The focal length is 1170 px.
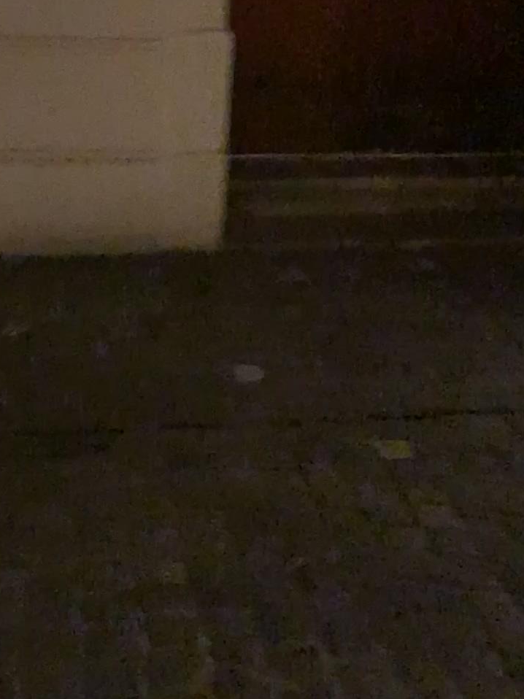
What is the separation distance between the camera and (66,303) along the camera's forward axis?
3.61m

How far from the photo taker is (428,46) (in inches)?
183

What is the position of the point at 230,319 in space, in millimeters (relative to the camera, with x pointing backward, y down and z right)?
(-3593, -92, -96)

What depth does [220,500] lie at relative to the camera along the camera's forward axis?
2.64m

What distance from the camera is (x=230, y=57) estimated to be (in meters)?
4.43

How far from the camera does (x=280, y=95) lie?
454 centimetres

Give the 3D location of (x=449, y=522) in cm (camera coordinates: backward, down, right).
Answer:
(-262, 38, 41)

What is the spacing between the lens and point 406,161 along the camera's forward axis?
188 inches

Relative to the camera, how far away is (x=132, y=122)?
3.86 metres

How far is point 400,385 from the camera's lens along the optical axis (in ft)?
10.8

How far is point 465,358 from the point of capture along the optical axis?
349 centimetres

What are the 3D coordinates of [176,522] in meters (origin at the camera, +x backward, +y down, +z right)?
(-2.54, 0.37, -0.19)
